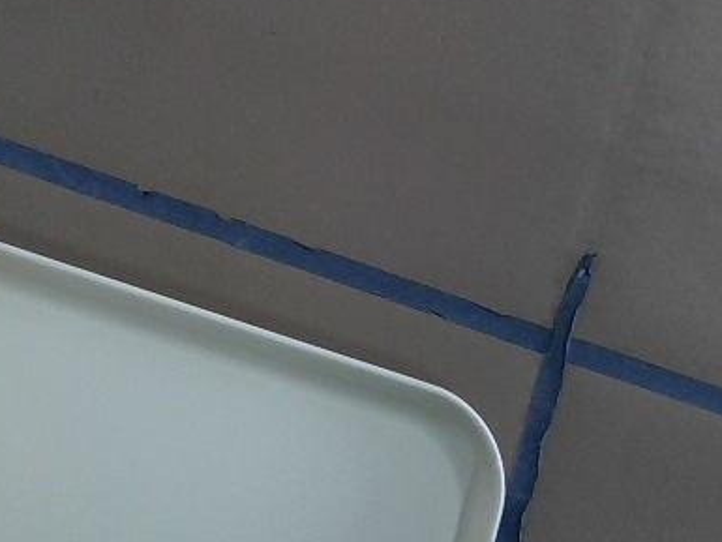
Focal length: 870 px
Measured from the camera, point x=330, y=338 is 32.2 centimetres away.
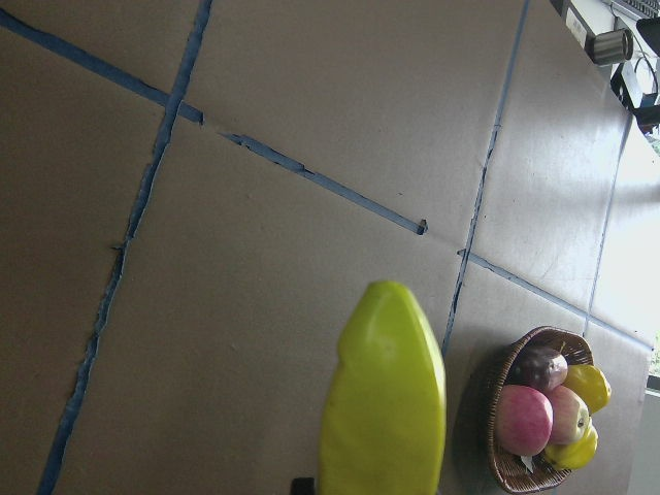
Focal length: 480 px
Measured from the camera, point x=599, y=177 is 84.5 centimetres away.
